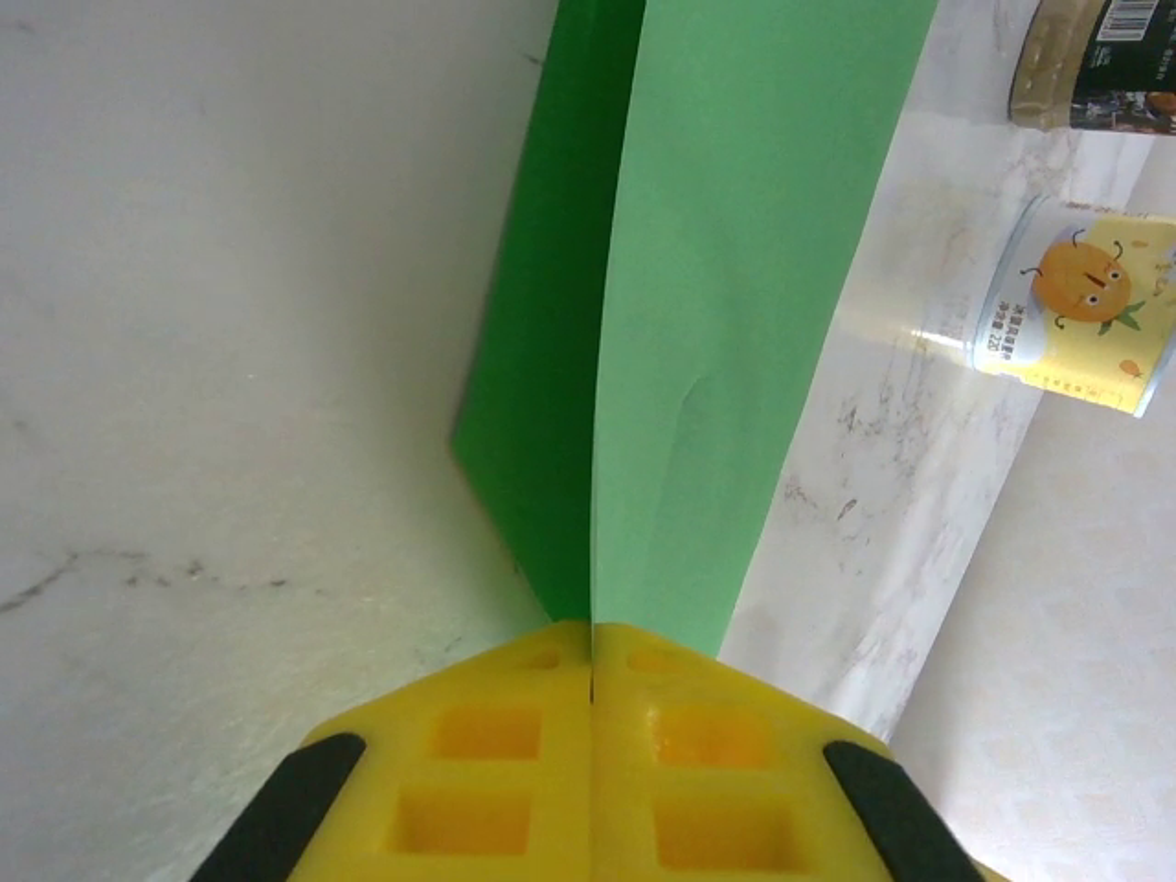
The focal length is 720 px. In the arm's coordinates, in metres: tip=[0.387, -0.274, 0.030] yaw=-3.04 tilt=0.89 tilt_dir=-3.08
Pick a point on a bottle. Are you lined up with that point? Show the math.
Bottle: pixel (1096, 68)
Spot straight below the gripper: (500, 602)
Offset right in the picture: about 0.200 m
Offset up in the picture: about 0.060 m
Picture right, in the arm's axes = (cos(yaw), sin(yaw)) = (cos(-3.04), sin(-3.04)) = (-0.995, -0.101)
Picture up, in the arm's axes = (-sin(yaw), cos(yaw)) = (0.101, -0.995)
Move = offset right * picture right + offset up * picture up = 0.200 * (-0.995, -0.101) + 0.060 * (0.101, -0.995) = (-0.193, -0.080) m
Target = tip + move = (0.387, -0.274) + (-0.193, -0.080) = (0.194, -0.354) m
Length of the move = sqrt((-0.193)^2 + (-0.080)^2) = 0.209 m
Lined up (within 0.02 m)? 0.209 >= 0.02, so no
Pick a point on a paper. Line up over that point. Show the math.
Paper: pixel (765, 105)
Spot straight below the gripper: (500, 602)
Offset right in the picture: about 0.059 m
Offset up in the picture: about 0.061 m
Picture right, in the arm's axes = (cos(yaw), sin(yaw)) = (cos(-3.04), sin(-3.04)) = (-0.995, -0.101)
Picture up, in the arm's axes = (-sin(yaw), cos(yaw)) = (0.101, -0.995)
Move = offset right * picture right + offset up * picture up = 0.059 * (-0.995, -0.101) + 0.061 * (0.101, -0.995) = (-0.053, -0.067) m
Target = tip + move = (0.387, -0.274) + (-0.053, -0.067) = (0.334, -0.341) m
Length of the move = sqrt((-0.053)^2 + (-0.067)^2) = 0.085 m
Lined up before the move (within 0.02 m)? 0.085 >= 0.02, so no
